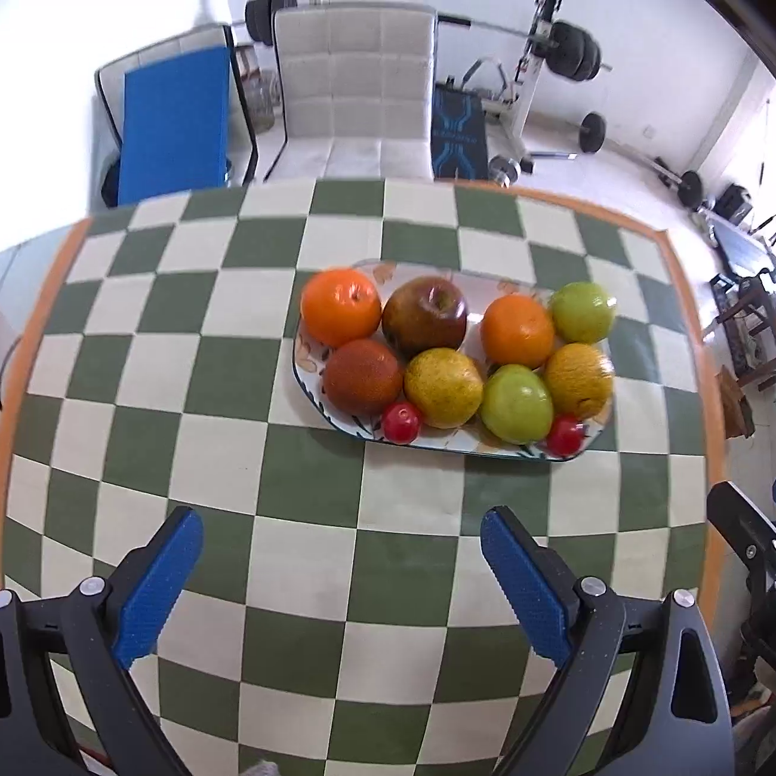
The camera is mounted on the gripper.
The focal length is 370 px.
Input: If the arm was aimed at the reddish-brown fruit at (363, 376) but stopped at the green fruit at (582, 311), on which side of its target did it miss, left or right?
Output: right
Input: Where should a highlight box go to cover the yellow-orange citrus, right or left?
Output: right
